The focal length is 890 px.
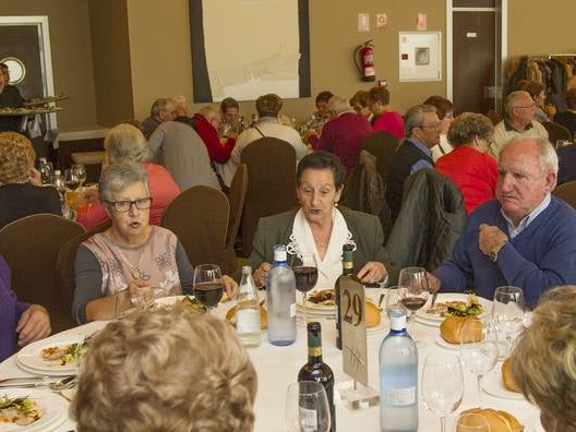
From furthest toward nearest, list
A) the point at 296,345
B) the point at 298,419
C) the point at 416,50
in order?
the point at 416,50 > the point at 296,345 > the point at 298,419

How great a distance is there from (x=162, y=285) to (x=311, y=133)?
5799 mm

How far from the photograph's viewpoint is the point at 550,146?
3.40m

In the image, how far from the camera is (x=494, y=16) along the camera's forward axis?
11.8 m

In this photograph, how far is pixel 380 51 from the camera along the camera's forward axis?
11071mm

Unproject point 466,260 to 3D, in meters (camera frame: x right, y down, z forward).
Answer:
(0.75, 0.18, 3.67)

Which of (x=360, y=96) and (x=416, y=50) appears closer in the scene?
(x=360, y=96)

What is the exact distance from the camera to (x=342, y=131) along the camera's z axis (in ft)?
24.5

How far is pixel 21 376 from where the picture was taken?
2.58 m

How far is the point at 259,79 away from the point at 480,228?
7.23 m

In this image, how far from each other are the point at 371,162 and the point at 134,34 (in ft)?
16.2

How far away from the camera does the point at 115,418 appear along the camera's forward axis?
1.30 meters

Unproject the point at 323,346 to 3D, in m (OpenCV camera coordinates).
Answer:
(0.11, 0.40, 2.72)

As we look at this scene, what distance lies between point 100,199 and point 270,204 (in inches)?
125

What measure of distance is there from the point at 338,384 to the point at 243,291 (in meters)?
0.80

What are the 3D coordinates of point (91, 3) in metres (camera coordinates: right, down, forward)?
(-2.45, -2.65, 11.41)

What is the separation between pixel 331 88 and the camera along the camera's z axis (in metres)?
10.9

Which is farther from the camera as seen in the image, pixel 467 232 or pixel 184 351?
pixel 467 232

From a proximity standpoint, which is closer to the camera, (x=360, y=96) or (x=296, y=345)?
(x=296, y=345)

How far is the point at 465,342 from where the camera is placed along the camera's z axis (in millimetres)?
2435

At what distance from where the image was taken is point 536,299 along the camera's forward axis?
3.18 m

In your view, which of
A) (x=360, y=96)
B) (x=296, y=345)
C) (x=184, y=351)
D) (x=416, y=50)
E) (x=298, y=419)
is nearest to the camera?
(x=184, y=351)

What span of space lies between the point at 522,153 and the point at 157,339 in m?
2.32
